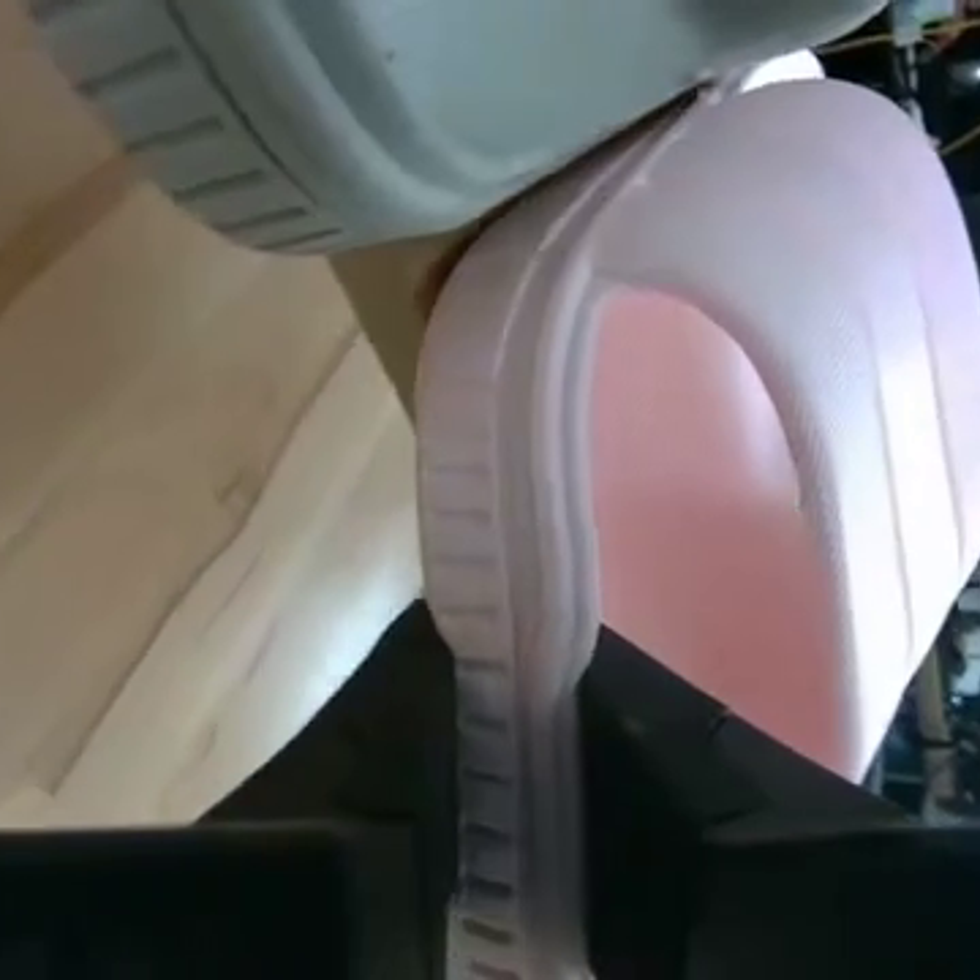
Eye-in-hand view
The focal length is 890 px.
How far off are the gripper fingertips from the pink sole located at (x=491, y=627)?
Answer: 25 millimeters
